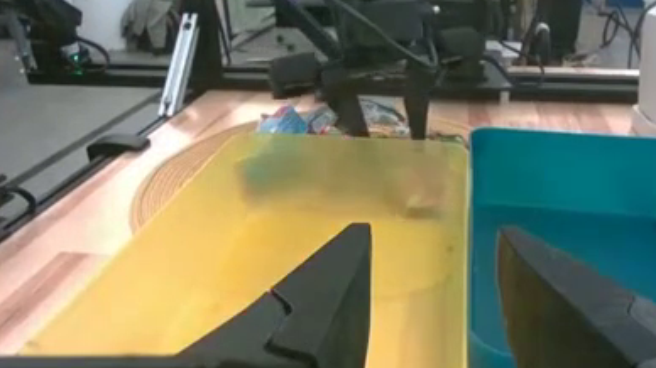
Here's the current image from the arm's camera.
range to the point at <430, 225> ... 43.7 cm
range to the point at <369, 152> ... 42.0 cm
range to the point at <315, 233> ... 44.1 cm
range to the point at <546, 367> ... 8.0 cm
range to the point at <619, 281> ... 36.4 cm
range to the point at <110, 198> ... 51.8 cm
distance the point at <369, 152> to the point at <546, 367> ... 34.4 cm
the point at <110, 198> / the point at <430, 225> distance ... 29.0 cm
